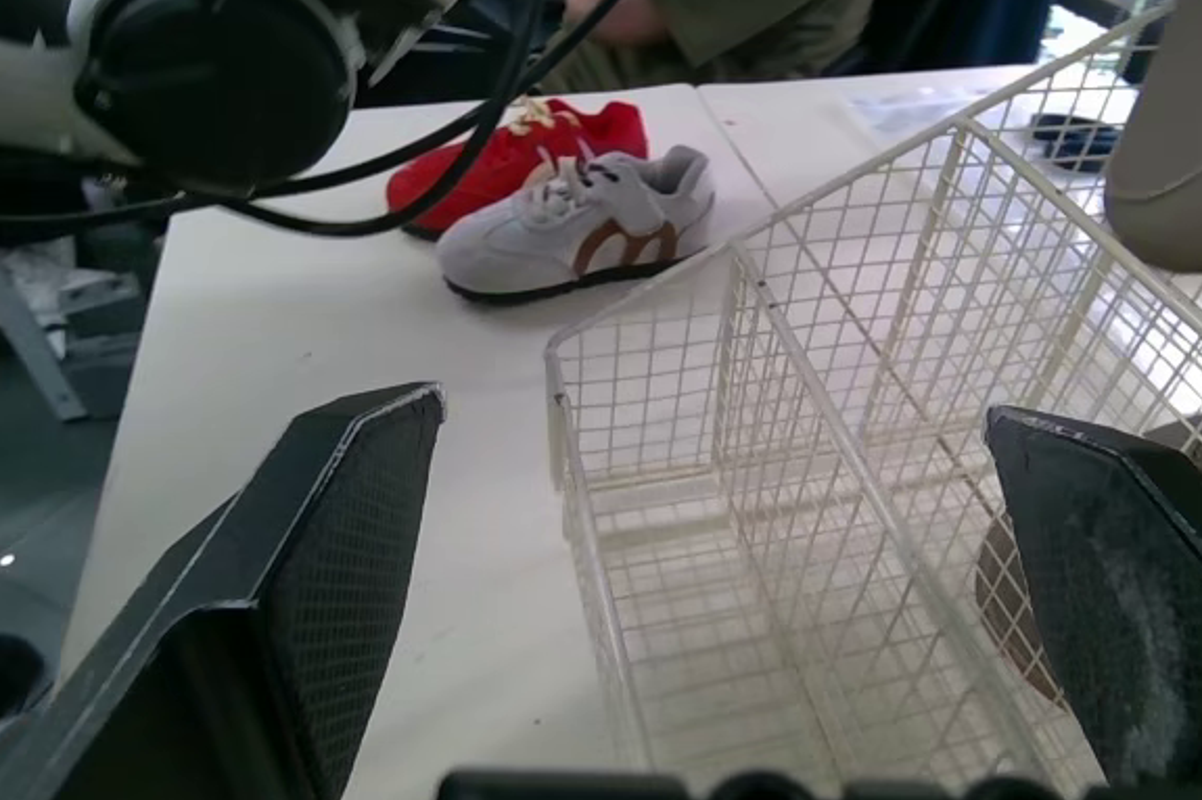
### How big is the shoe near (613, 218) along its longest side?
6.6 inches

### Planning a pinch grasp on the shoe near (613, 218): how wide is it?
2.7 inches

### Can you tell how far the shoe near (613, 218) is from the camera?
17.8 inches

